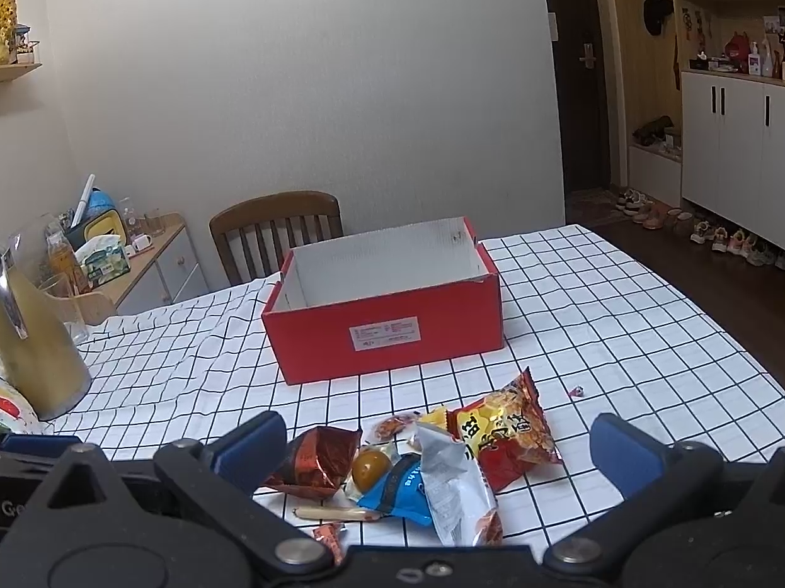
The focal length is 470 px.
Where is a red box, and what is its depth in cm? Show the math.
Pixel: (413, 294)
Endpoints: (263, 321), (499, 279)
Size in pixels = √((499 - 263)² + (321 - 279)²) = 240 px
Actual size ≈ 27.5 cm
Distance from the camera = focal length · actual size / size in pixels = 470 · 27.5 / 240 = 53.9 cm
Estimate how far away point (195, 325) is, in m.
0.743
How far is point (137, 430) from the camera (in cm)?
51.7
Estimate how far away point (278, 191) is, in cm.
138.4
